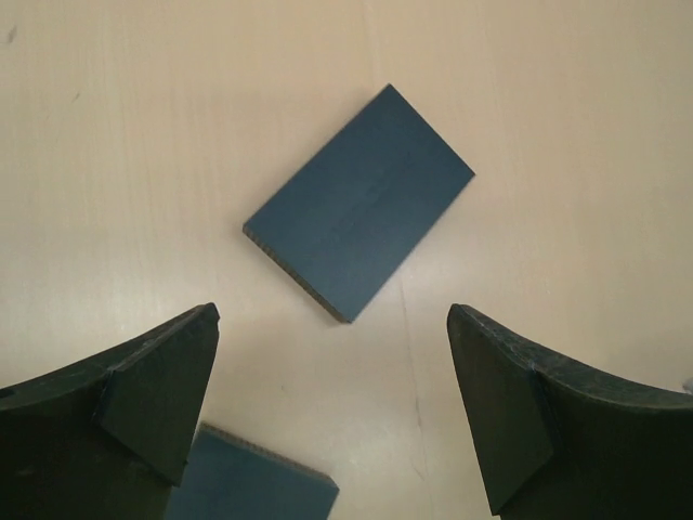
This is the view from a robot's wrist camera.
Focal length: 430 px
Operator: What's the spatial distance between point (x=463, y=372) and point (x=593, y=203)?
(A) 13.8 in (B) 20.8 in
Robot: (A) 13.8 in
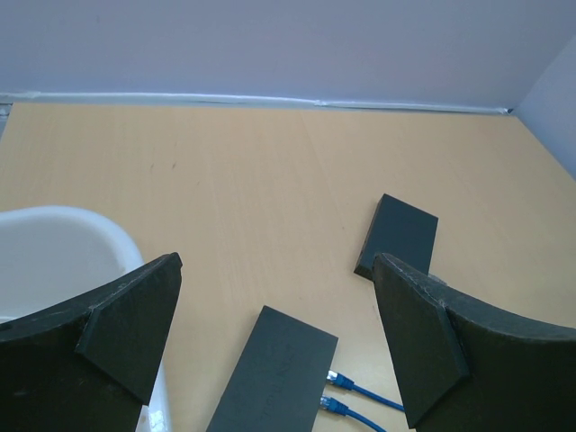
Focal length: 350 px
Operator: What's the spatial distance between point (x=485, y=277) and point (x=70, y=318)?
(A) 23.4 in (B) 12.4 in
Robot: (A) 23.4 in
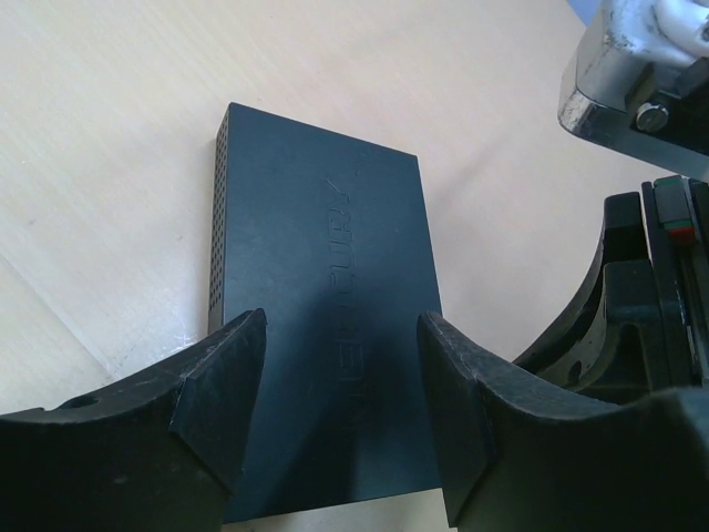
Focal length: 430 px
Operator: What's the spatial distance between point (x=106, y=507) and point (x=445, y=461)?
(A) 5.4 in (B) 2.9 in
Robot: (B) 2.9 in
